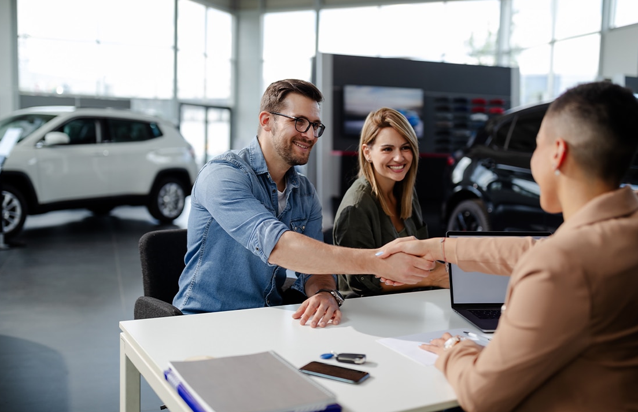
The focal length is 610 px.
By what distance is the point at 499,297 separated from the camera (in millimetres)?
2070

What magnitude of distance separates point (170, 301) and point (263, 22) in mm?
15030

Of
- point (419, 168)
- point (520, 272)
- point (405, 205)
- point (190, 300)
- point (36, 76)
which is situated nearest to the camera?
point (520, 272)

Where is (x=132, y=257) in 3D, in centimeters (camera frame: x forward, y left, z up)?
(648, 198, -55)

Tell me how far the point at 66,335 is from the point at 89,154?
14.4 ft

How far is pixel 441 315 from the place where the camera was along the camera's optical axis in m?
1.95

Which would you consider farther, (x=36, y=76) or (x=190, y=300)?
(x=36, y=76)

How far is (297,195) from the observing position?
240 cm

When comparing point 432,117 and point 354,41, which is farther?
point 354,41

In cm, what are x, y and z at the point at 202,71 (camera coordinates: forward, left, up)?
(1585, 303, 350)

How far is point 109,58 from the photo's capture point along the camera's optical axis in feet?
46.0

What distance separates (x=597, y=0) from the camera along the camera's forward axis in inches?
461

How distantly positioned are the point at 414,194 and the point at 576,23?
432 inches

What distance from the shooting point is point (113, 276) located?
220 inches

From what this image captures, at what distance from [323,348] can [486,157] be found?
13.1 feet

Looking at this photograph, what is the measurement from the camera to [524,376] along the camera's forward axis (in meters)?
1.06

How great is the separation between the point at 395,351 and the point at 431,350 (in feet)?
0.29

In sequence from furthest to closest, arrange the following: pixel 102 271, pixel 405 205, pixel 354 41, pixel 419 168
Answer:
pixel 354 41
pixel 419 168
pixel 102 271
pixel 405 205

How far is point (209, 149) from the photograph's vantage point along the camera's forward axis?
649 inches

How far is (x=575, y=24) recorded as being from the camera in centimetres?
1218

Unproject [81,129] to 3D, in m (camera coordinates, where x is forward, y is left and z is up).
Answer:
(7.86, 3.06, 0.98)

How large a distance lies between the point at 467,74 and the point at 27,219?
22.0 ft

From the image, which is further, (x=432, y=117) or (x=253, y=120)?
(x=253, y=120)
